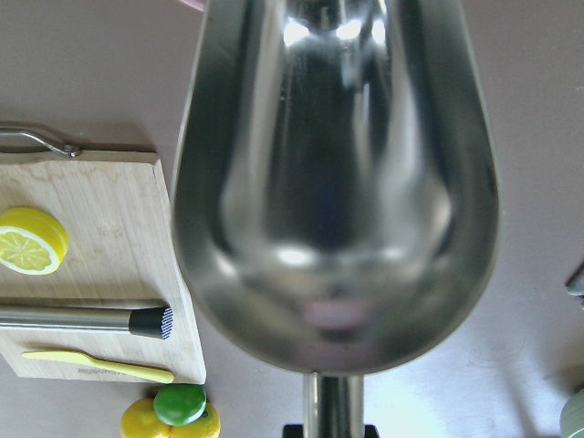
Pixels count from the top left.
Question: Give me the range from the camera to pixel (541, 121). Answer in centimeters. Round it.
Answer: 31cm, roughly.

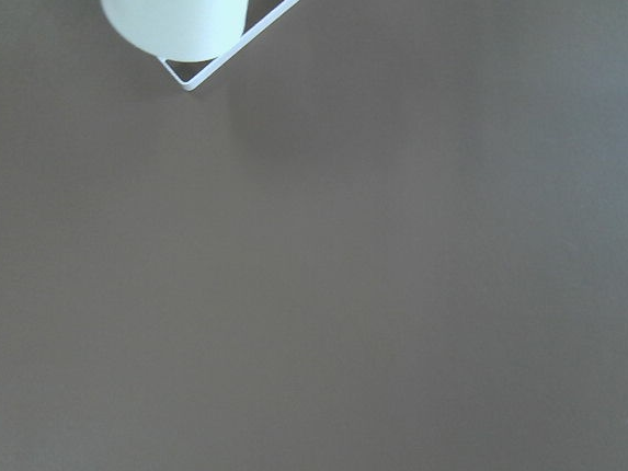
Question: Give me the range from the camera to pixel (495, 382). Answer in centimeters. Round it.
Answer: 37cm, roughly.

